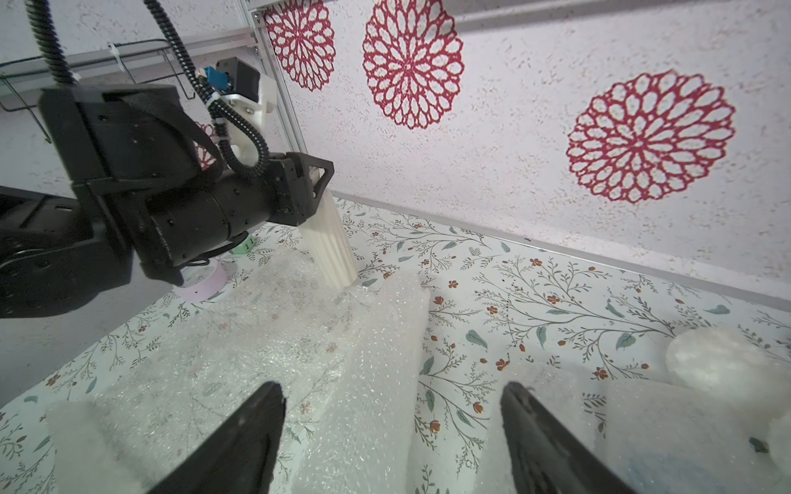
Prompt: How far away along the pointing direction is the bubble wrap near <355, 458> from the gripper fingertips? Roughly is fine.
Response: 70mm

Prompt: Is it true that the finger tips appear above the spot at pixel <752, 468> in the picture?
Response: Yes

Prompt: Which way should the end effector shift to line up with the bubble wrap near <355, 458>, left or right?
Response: Left

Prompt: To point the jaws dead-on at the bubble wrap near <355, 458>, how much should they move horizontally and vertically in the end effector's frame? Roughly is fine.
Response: Left: 32mm, then down: 169mm

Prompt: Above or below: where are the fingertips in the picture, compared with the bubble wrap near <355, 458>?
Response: Above

